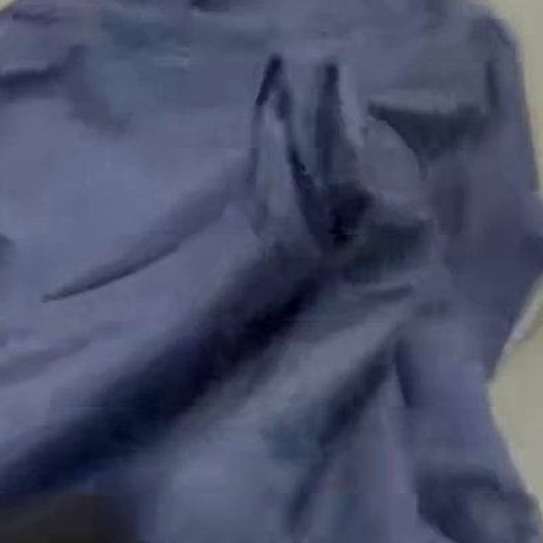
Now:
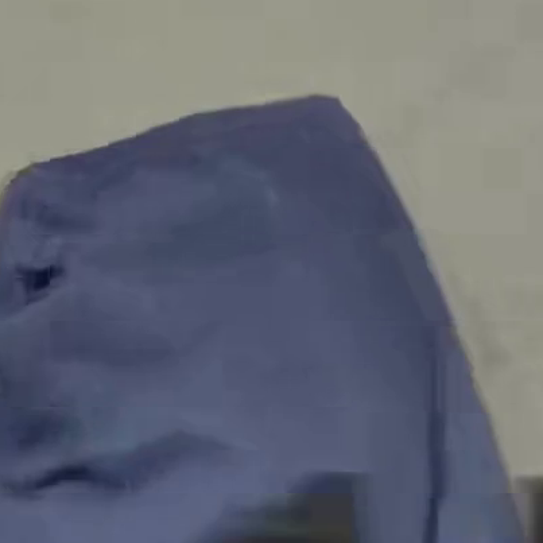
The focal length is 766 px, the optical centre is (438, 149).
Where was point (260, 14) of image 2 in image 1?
out of view
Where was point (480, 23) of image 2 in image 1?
out of view
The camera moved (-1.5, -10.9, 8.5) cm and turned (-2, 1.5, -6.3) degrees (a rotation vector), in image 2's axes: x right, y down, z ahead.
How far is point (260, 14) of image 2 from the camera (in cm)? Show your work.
Same point in image 1: out of view, so can't triangulate
Depth ≈ 38.1 cm
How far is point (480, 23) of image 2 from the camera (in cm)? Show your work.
Same point in image 1: out of view, so can't triangulate
Depth ≈ 38.5 cm
